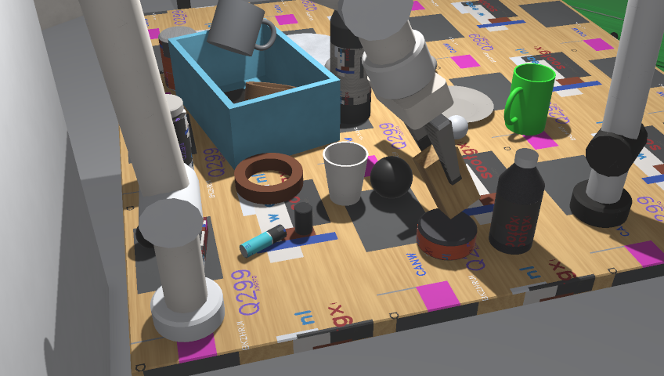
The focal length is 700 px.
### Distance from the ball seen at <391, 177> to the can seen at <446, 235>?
13.7 cm.

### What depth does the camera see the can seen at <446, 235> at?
98.6 cm.

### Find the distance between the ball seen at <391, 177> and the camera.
106.9 cm.

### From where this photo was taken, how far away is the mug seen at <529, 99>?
122.1 cm.

